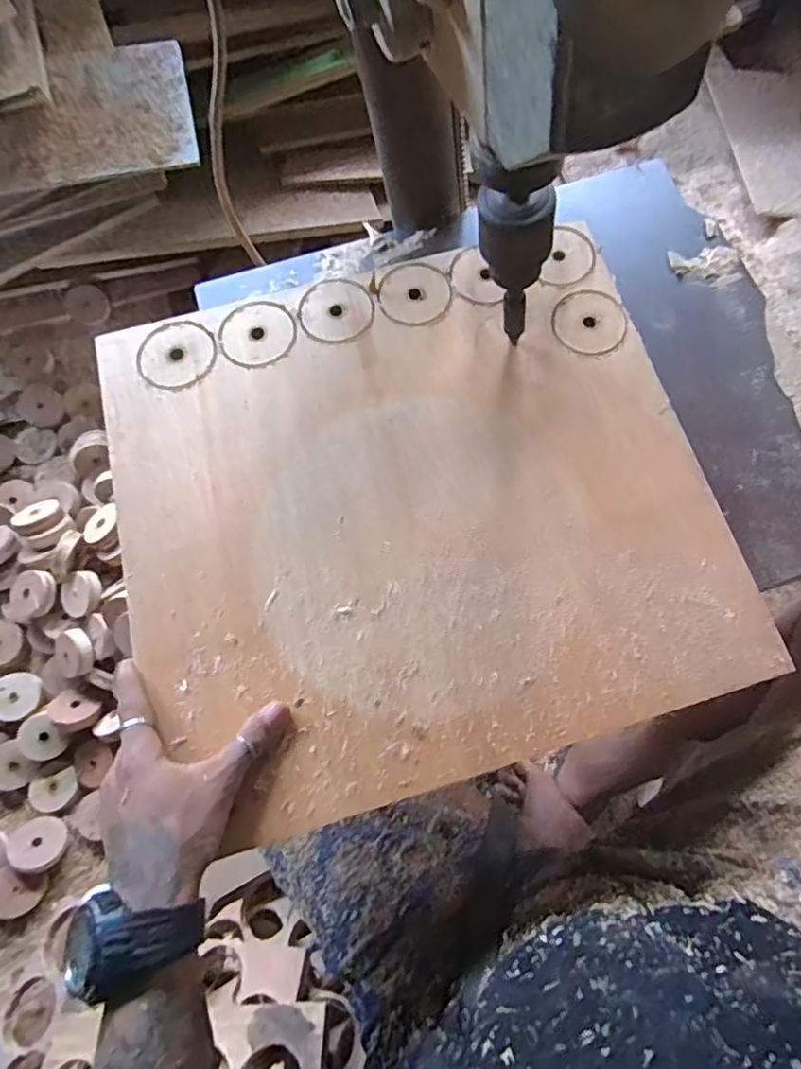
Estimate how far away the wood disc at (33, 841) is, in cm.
78.3
